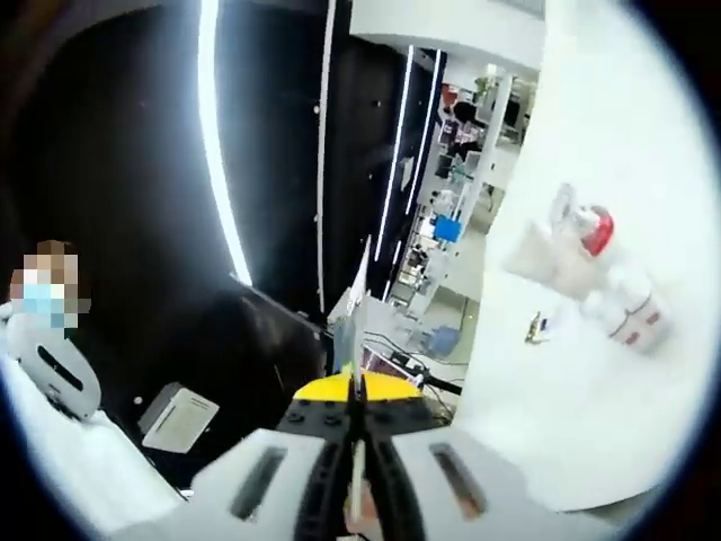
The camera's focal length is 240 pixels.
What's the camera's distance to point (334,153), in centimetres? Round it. 302
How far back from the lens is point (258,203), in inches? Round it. 91
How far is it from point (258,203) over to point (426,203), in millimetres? 4129
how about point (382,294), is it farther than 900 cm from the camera No.
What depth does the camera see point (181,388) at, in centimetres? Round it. 164
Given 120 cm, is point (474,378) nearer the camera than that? Yes.
